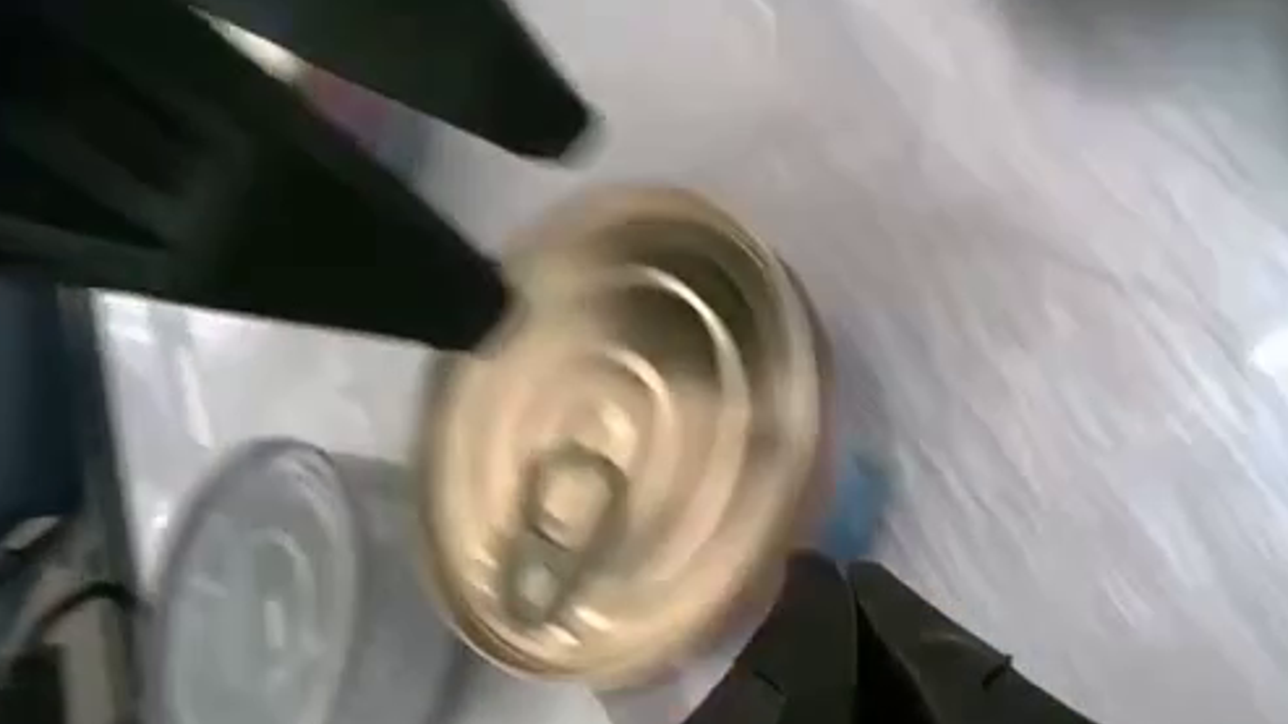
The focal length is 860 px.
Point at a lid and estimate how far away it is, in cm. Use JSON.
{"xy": [623, 435], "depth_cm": 13.7}
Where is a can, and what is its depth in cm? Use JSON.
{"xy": [301, 649], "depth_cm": 18.4}
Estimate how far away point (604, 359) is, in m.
0.142
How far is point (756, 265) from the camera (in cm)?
12.9
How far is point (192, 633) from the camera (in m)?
0.203
